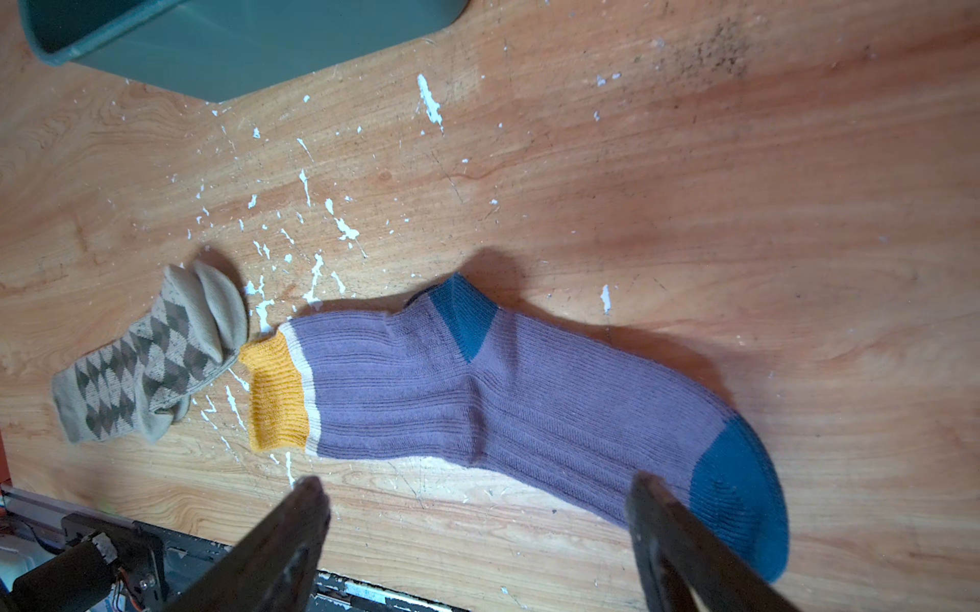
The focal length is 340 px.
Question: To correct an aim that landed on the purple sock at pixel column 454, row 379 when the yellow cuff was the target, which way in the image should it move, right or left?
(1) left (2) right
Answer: (1) left

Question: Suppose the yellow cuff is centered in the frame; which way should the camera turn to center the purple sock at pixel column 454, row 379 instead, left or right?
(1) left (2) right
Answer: (2) right

